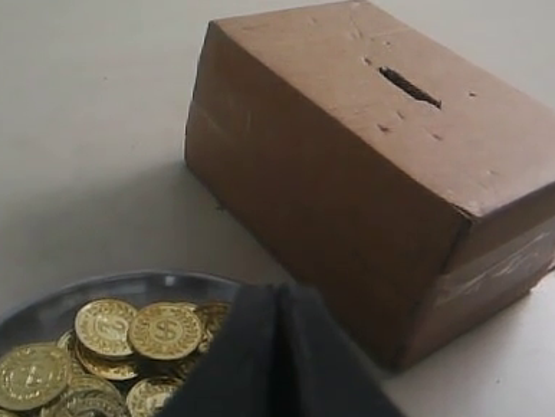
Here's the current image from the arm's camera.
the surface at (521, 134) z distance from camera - 37.2 cm
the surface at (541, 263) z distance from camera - 41.5 cm
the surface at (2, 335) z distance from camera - 33.4 cm
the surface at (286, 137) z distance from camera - 38.0 cm
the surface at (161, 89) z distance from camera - 55.7 cm
